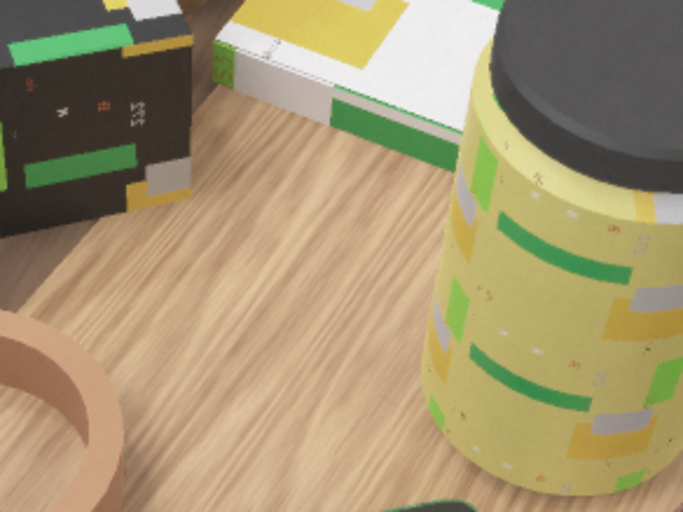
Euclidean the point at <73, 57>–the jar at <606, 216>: 18.4 centimeters
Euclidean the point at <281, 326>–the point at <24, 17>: 12.5 centimeters
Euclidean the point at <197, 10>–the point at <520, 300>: 24.7 centimeters
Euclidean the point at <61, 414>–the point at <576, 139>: 19.3 centimeters
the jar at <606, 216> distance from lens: 42.1 centimeters
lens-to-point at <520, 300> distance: 45.5 centimeters
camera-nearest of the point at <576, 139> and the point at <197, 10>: the point at <576, 139>
